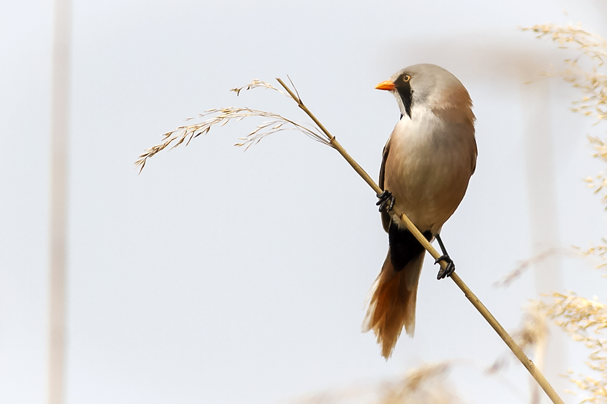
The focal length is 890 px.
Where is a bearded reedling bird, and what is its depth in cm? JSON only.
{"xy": [418, 188], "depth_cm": 41.2}
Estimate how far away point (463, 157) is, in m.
0.411
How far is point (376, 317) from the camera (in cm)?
42.6
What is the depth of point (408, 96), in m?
0.419
